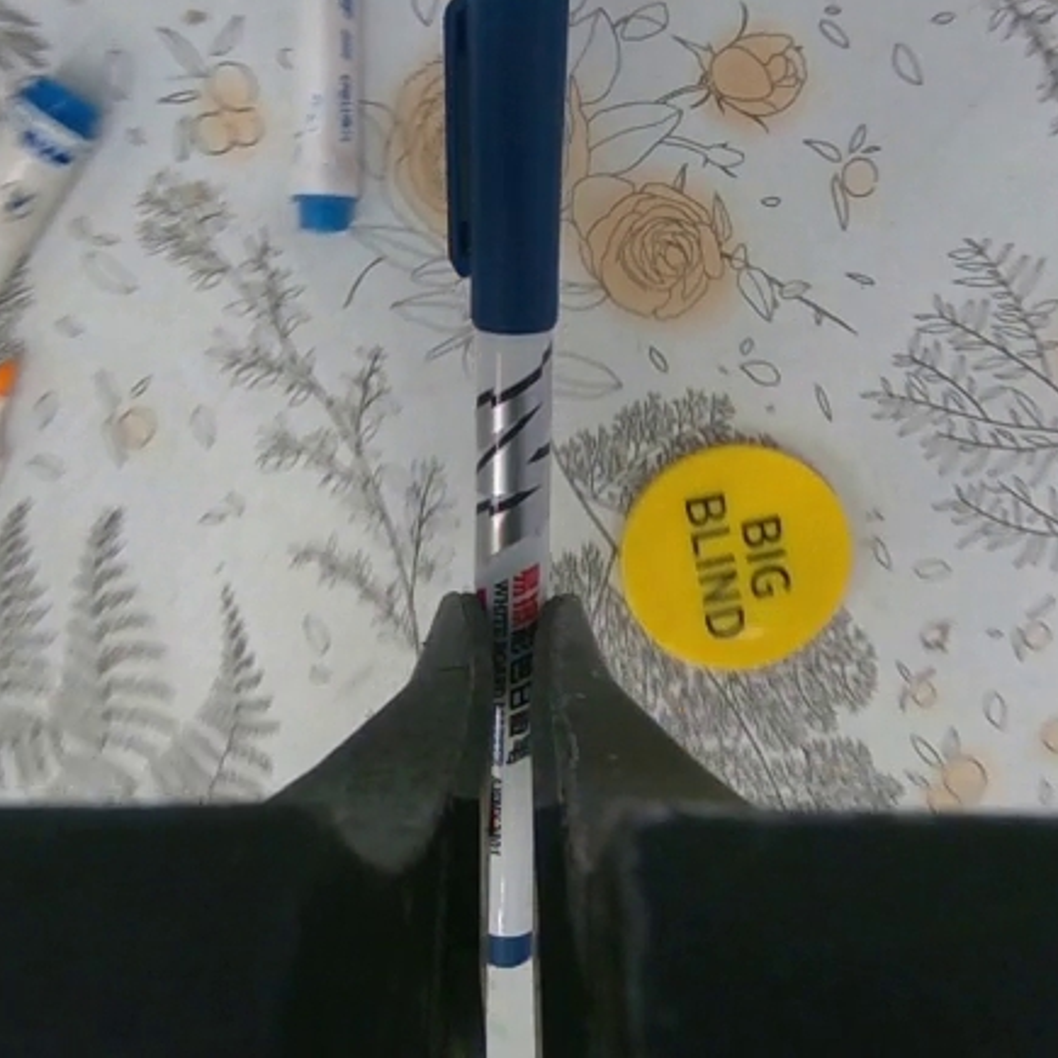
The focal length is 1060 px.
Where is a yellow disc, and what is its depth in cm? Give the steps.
Position in the image: (735, 560)
Opposite edges: (623, 556), (850, 556)
Span in pixels = 850 - 623 = 227 px
Physical span ≈ 4.9 cm
Distance from the camera = focal length * physical span / span in pixels = 1060 * 4.9 / 227 = 22.9 cm
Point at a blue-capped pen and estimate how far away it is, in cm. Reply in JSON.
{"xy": [507, 18], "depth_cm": 11.6}
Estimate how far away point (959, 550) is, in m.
0.233
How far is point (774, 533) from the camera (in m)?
0.225
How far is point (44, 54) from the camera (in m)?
0.205
